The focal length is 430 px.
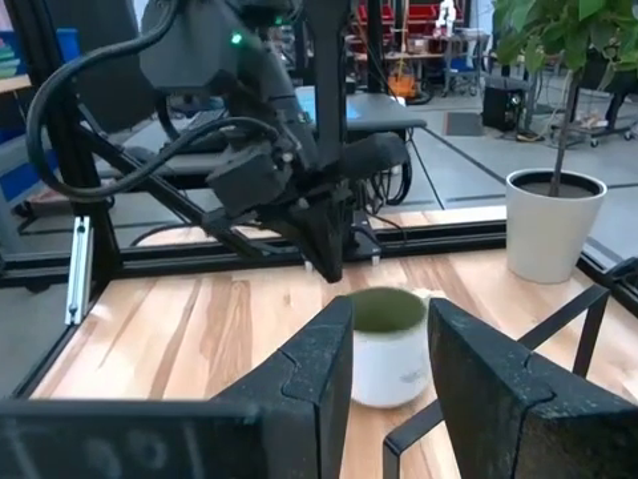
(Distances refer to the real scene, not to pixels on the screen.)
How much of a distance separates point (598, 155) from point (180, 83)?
4707 millimetres

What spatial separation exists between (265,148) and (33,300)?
544mm

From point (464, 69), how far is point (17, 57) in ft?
15.930

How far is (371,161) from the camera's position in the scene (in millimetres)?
316

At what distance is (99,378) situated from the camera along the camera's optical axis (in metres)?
0.497

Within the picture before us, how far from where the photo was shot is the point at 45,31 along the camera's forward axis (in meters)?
0.548

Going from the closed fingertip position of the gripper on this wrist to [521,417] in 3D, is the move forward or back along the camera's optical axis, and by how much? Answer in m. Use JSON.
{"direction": "back", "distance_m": 0.053}

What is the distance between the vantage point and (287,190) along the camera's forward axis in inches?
13.19

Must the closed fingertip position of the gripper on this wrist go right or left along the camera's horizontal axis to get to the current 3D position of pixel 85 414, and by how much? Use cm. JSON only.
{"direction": "left", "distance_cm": 3.8}

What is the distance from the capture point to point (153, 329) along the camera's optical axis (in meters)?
0.574

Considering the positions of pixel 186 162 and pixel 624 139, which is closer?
pixel 186 162

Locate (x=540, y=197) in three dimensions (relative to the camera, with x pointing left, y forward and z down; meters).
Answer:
(-0.293, 0.547, -0.055)

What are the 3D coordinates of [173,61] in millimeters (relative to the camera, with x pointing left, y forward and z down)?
(90, 277, -111)

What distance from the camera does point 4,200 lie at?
2.328 metres

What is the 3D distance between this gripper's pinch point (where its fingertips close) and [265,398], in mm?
55

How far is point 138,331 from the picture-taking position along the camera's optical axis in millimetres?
571

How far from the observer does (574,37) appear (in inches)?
16.46

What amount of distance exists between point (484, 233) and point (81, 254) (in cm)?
63.2

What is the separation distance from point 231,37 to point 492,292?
1.598ft

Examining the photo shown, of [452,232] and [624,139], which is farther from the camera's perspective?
[624,139]

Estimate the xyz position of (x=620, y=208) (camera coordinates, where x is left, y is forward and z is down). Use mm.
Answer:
(-2133, 2875, -222)

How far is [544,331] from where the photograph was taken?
24.4cm

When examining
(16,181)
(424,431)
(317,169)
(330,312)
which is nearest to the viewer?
(330,312)

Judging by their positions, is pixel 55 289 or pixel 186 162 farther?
pixel 186 162

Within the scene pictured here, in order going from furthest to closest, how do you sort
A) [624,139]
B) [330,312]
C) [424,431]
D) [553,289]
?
[624,139] > [553,289] > [424,431] > [330,312]

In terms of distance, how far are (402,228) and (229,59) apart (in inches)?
21.34

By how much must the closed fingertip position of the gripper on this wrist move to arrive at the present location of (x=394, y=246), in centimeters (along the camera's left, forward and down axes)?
(-10.6, 59.6, -0.7)
